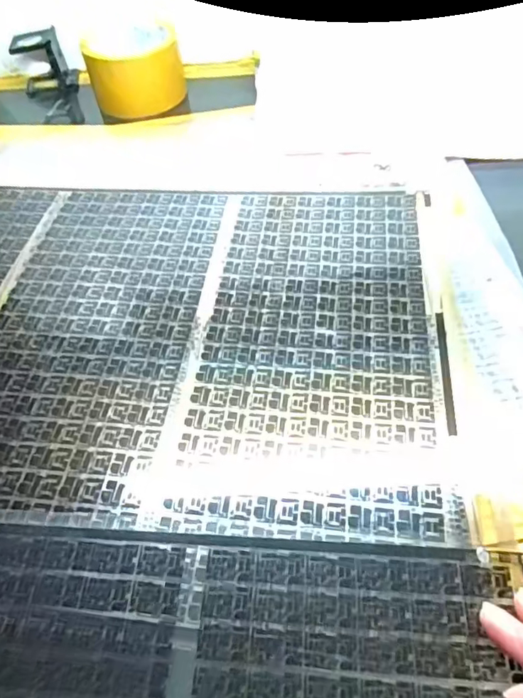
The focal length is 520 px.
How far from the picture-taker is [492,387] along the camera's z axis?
280 mm

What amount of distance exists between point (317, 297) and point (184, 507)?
15.4 centimetres

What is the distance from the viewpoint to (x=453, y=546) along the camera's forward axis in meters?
0.227

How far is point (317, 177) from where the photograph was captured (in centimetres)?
41.3

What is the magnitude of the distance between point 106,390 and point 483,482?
202 millimetres

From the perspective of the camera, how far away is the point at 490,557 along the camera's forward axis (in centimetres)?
22.3

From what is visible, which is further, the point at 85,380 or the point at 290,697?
the point at 85,380

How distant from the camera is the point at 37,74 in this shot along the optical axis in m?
0.594

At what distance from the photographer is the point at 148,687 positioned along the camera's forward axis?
205mm

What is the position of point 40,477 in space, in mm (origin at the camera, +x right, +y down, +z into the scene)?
(-111, 65, 261)

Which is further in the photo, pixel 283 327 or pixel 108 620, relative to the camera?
pixel 283 327

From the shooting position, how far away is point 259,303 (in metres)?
0.327

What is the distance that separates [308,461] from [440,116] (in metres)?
0.376

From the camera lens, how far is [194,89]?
573mm

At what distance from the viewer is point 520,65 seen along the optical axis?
537 mm

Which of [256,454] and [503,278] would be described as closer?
[256,454]

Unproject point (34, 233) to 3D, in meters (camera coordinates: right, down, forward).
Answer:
(-0.171, -0.087, 0.388)

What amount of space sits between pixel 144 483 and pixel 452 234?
10.23 inches

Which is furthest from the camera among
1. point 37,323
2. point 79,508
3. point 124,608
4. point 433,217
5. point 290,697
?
point 433,217

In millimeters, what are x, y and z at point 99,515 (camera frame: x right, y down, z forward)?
(-77, 79, 246)

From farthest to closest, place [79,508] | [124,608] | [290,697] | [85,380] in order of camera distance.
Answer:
[85,380] > [79,508] > [124,608] > [290,697]

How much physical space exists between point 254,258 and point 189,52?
0.355m

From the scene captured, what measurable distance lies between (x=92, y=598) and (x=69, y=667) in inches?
1.03
